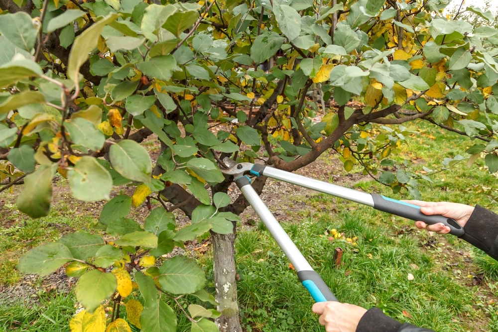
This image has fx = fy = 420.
grip width for the black rubber grip at [414, 213]: 37 millimetres
the black rubber grip at [414, 213] actual length: 244 millimetres
the pruning shears at [321, 187] measured width: 284 millimetres
the long handle at [359, 198] actual length: 556 millimetres
the blue accent on handle at [401, 202] measured length: 100 millimetres
